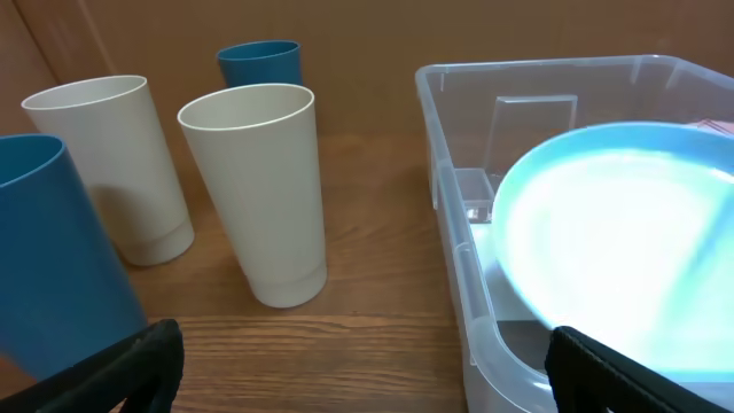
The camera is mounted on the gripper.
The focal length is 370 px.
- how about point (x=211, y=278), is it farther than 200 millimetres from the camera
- yes
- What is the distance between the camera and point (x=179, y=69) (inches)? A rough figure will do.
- about 22 inches
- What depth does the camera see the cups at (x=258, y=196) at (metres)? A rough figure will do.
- about 0.24 metres
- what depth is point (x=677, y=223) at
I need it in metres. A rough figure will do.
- about 0.25 metres
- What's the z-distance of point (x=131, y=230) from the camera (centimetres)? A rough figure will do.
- about 34 centimetres
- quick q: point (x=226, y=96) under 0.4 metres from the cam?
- yes
